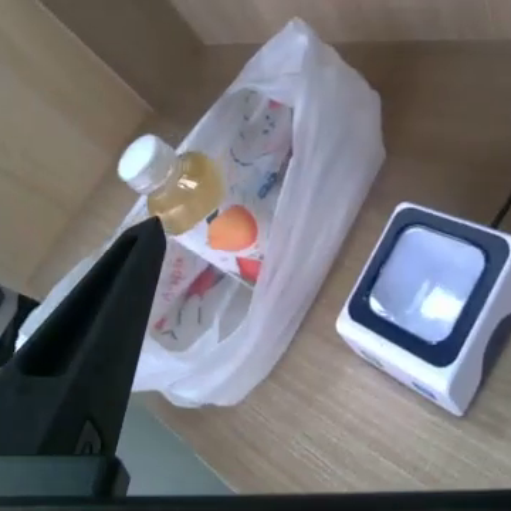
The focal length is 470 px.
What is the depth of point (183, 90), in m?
0.722
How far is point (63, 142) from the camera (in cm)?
66.7
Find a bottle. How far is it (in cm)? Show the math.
Location: (180, 183)
Edges: (147, 198), (201, 154)
Apparent size = sqrt((201 - 147)^2 + (198 - 154)^2) = 70 px
Physical size ≈ 5.2 cm
Distance from the camera = focal length * physical size / apparent size = 470 * 5.2 / 70 = 34.9 cm
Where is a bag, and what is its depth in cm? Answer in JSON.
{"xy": [205, 369], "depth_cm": 36.9}
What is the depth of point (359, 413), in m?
0.347
